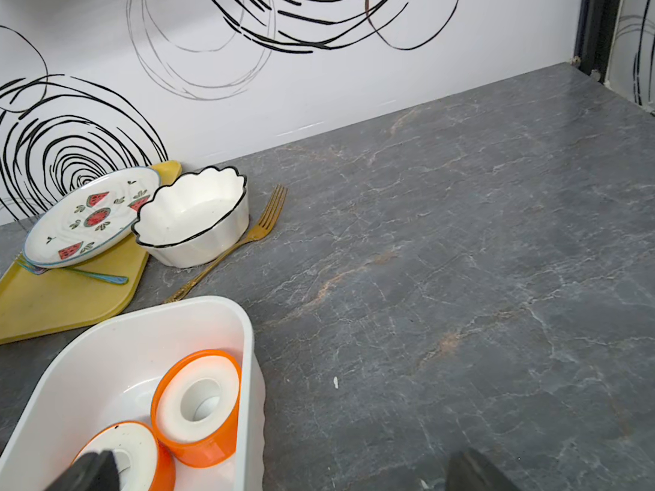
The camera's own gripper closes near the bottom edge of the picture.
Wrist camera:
The lateral offset of the gold fork seen at x=234, y=250 from the gripper fingertips is 0.05 m to the left.
The approach-axis offset between the TCP and the gold fork seen at x=234, y=250 is 0.33 m.
